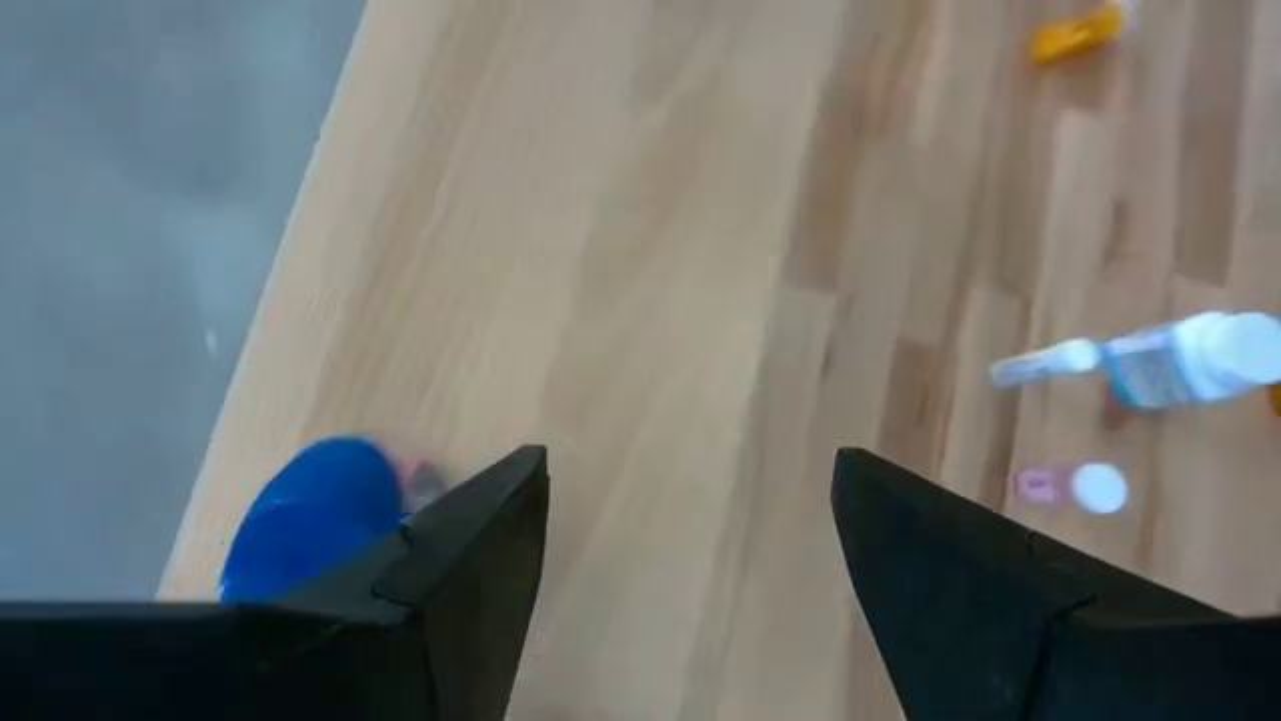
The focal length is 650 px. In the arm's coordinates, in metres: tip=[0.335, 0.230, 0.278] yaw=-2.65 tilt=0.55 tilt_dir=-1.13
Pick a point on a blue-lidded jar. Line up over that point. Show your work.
Blue-lidded jar: at (311, 515)
Spot straight below the gripper: (660, 489)
Error right in the picture ≈ -0.087 m
Error up in the picture ≈ -0.007 m
Picture right, in the arm's axes = (cos(yaw), sin(yaw)) = (cos(-2.65), sin(-2.65)) = (-0.882, -0.472)
Picture up, in the arm's axes = (-sin(yaw), cos(yaw)) = (0.472, -0.882)
Move = error right · picture right + error up · picture up = -0.087 · (-0.882, -0.472) + (-0.007) · (0.472, -0.882) = (0.073, 0.047) m
Goal = tip + move = (0.335, 0.230) + (0.073, 0.047) = (0.408, 0.277) m
Distance to move = √(0.073² + 0.047²) = 0.087 m
Lined up before moving (within 0.02 m)? 0.087 ≥ 0.02, so no
